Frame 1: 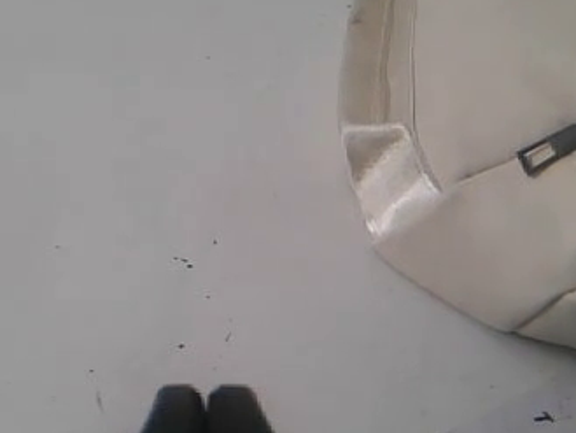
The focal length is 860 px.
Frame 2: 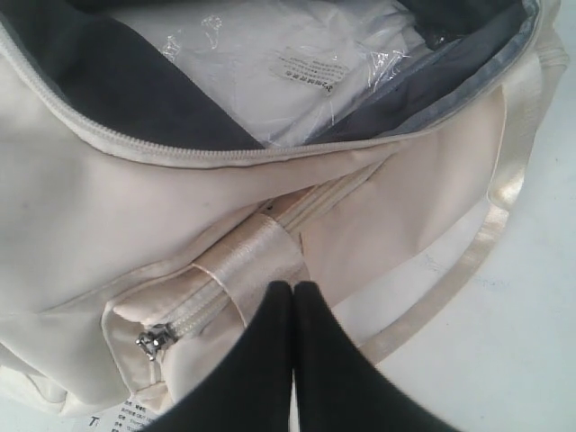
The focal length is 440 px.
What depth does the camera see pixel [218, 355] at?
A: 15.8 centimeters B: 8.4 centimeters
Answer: A
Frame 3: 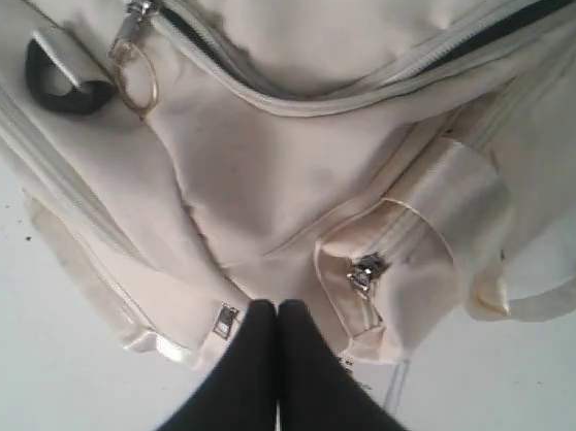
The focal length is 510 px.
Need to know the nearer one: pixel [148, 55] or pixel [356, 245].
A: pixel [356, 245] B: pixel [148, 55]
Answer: A
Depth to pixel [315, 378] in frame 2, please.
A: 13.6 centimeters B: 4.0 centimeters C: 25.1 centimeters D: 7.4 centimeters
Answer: D
